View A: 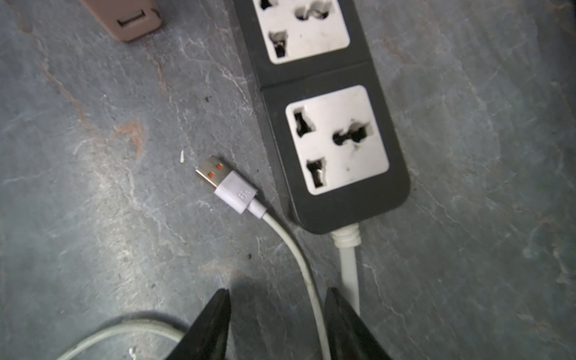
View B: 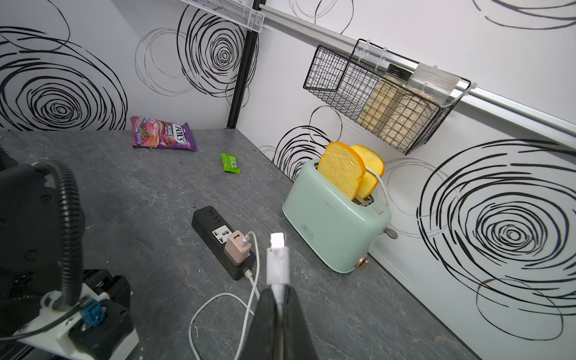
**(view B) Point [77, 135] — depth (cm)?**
50.9 cm

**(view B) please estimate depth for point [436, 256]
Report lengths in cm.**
53.6 cm

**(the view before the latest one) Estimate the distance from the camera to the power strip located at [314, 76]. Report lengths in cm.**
8.3 cm

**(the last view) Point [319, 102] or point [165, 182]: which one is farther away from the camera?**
point [319, 102]

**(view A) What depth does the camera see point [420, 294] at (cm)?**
11.5 cm

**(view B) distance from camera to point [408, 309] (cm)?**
50.9 cm

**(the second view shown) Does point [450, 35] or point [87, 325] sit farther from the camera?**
point [450, 35]

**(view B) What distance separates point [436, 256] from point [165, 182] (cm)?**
69.1 cm

